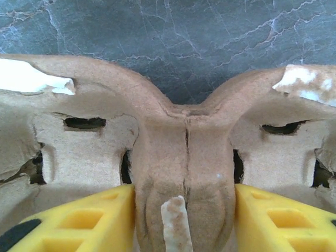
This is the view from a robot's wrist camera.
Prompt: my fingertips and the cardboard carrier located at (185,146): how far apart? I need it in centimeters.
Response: approximately 2.7 centimeters

